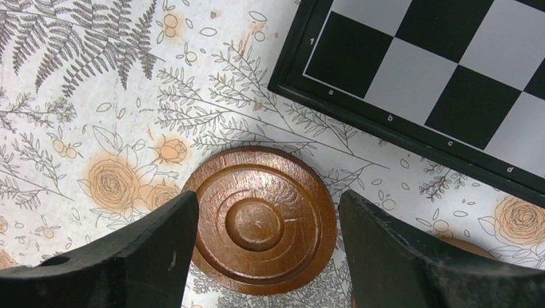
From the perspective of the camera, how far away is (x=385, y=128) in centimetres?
19.2

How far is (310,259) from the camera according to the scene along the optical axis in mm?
234

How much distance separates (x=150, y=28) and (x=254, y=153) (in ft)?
0.335

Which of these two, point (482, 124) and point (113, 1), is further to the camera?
point (113, 1)

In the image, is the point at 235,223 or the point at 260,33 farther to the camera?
the point at 235,223

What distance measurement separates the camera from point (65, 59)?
0.229 metres

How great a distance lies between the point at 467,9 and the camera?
0.170 meters

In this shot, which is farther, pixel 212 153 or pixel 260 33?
pixel 212 153

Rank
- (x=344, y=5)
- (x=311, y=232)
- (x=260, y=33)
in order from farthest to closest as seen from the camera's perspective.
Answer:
1. (x=311, y=232)
2. (x=260, y=33)
3. (x=344, y=5)

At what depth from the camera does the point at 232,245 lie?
0.243 metres

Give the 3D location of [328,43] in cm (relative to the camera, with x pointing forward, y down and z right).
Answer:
(18.4, -5.9, 3.0)

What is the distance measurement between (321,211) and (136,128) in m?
0.137

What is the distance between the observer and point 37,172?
0.846 feet

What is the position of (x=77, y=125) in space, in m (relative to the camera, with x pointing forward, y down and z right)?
(0.242, -0.020, -0.138)

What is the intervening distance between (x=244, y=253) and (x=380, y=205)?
0.324 ft

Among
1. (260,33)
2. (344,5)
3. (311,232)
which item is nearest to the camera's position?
(344,5)

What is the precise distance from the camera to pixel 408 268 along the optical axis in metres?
0.075

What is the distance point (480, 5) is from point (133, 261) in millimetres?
189

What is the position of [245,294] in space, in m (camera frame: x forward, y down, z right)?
(0.264, 0.108, -0.021)

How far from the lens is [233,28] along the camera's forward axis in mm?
208

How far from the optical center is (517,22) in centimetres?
16.9

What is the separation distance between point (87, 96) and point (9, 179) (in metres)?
0.101

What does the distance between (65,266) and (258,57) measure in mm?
167
